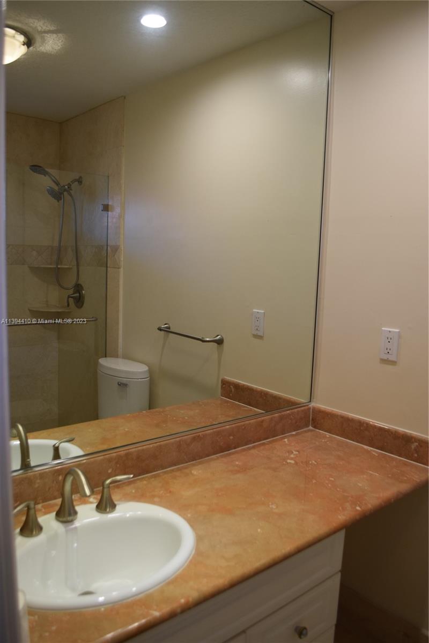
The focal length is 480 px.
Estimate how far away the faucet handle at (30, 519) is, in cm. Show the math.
Edges: (22, 503), (33, 537)
Actual size ≈ 8.5 cm
Size in the image = sqrt((33 - 22)^2 + (537 - 503)^2) = 36 px
Distance = focal length * actual size / size in the image = 480 * 8.5 / 36 = 113.3 cm
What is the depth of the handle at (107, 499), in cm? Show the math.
Edges: (123, 475), (101, 513)
Actual size ≈ 11.9 cm
Size in the image = sqrt((123 - 101)^2 + (513 - 475)^2) = 44 px
Distance = focal length * actual size / size in the image = 480 * 11.9 / 44 = 129.8 cm
